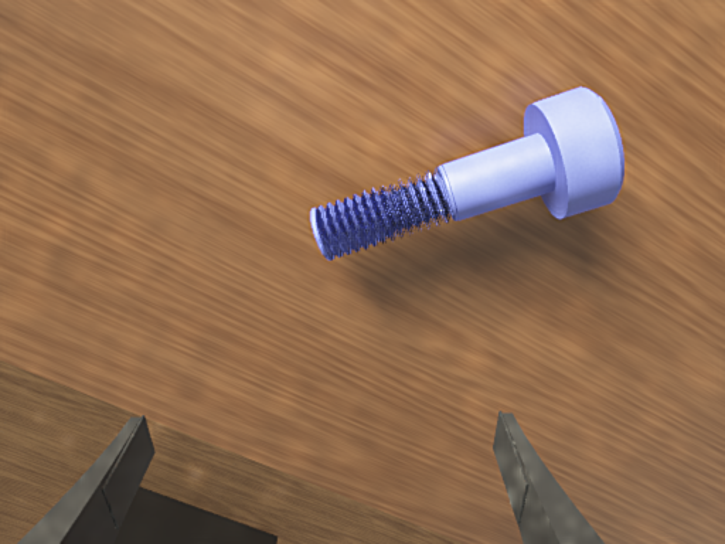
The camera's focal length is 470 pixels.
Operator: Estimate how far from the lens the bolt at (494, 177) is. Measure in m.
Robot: Around 0.146 m.
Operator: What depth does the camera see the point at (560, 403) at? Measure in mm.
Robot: Around 224 mm.
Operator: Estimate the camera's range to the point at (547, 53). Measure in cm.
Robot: Roughly 15.5 cm from the viewpoint.
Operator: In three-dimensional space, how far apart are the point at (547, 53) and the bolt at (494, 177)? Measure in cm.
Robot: About 4.8 cm, straight-line.
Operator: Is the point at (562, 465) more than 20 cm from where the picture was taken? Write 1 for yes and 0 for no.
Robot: 1
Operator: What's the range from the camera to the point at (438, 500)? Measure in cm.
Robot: Around 25.5 cm.
